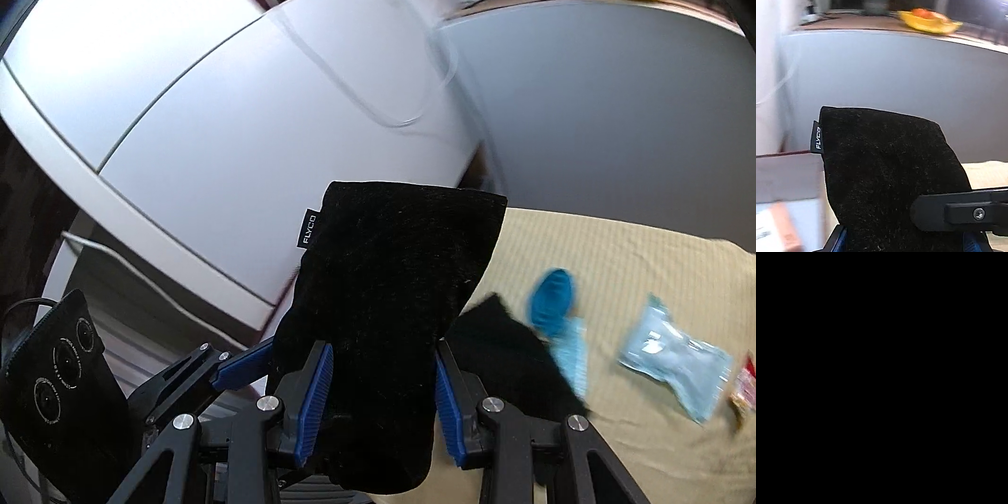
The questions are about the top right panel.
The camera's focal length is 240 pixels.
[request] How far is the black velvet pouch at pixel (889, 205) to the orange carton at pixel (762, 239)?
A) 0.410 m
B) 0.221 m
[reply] B
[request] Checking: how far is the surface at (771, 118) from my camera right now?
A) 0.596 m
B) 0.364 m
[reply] A
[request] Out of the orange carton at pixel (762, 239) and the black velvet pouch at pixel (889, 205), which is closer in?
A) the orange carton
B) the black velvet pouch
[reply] B
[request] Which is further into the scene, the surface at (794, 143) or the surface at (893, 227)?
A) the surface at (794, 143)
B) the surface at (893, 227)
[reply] A
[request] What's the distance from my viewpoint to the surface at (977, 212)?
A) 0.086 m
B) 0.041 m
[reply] A
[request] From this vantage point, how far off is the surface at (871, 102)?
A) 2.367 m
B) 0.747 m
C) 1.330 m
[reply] B
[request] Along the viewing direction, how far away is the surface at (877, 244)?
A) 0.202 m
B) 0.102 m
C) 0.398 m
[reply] B
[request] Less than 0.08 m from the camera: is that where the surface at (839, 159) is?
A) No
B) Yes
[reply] A
